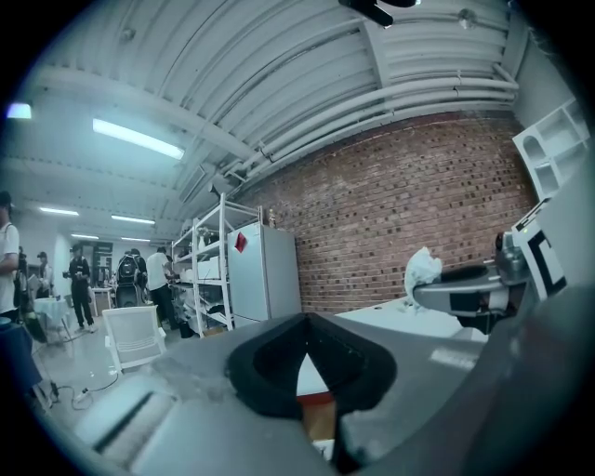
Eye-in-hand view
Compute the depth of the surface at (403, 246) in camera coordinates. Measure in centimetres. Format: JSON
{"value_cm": 103.8}

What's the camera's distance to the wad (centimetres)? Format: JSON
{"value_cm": 13.7}

